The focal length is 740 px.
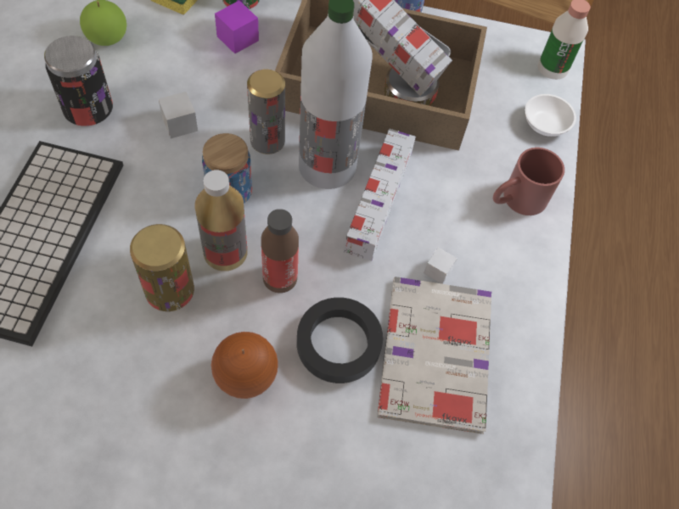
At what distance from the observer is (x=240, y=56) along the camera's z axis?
1.228 m

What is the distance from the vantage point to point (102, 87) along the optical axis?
3.583 ft

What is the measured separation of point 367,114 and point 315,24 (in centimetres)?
23.3

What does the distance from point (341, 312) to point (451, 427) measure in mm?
204

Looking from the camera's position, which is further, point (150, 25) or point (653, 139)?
point (653, 139)

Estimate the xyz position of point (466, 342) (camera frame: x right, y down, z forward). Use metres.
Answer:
(0.168, 0.116, 0.984)

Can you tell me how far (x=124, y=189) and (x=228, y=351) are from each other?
1.109 ft

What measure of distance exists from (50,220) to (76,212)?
0.037 m

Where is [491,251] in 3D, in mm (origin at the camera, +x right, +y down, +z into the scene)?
(219, -4, 1071)

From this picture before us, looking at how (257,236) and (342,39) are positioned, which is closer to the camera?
(342,39)

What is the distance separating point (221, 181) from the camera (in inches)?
35.10

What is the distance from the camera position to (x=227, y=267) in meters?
1.019

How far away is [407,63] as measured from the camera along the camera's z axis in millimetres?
1102

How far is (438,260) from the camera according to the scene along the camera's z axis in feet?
3.353

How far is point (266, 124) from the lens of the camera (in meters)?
1.065

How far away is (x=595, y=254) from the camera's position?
180.0cm

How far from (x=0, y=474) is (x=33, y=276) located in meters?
0.255

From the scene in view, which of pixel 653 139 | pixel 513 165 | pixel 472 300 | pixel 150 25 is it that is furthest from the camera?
pixel 653 139

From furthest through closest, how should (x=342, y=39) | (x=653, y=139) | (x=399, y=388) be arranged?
(x=653, y=139)
(x=399, y=388)
(x=342, y=39)

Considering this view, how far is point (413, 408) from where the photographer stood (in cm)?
93.4

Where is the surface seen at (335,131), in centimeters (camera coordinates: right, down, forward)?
(-0.5, -16.5, 99.0)

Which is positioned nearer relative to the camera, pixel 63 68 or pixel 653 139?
pixel 63 68

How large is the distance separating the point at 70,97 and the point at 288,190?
0.340 metres
